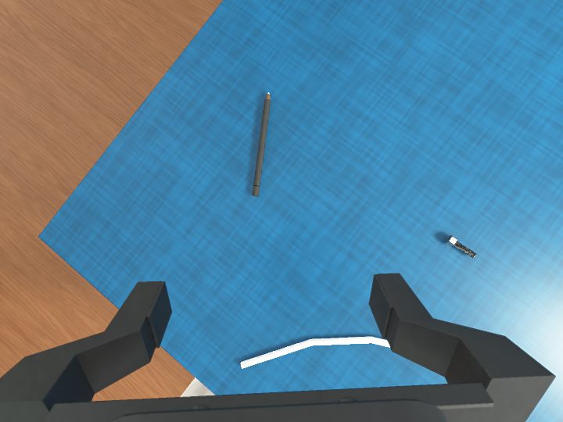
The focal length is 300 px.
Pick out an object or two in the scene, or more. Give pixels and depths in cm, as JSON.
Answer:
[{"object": "bolt", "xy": [459, 245], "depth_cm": 29.7}, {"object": "pen", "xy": [261, 146], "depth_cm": 32.1}]

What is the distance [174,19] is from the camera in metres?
1.203

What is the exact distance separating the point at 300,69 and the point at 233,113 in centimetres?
8.9

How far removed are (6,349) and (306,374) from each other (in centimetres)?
143.3

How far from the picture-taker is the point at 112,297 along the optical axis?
13.03 inches

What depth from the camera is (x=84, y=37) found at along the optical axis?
4.043 feet

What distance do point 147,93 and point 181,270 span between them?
3.601ft

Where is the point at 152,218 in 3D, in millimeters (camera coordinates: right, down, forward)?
(-143, 8, 334)

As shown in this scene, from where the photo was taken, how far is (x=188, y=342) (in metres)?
0.320

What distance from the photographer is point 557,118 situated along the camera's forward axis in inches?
11.97

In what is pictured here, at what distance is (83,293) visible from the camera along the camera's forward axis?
3.784 feet

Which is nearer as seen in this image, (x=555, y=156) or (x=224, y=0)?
(x=555, y=156)

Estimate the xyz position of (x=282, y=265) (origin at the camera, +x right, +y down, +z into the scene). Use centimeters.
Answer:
(0.1, 5.7, 31.7)

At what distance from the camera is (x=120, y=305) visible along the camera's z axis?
0.330 meters

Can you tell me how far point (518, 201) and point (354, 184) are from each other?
0.162 meters

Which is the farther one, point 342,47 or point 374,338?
point 342,47

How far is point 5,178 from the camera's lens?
121.7cm
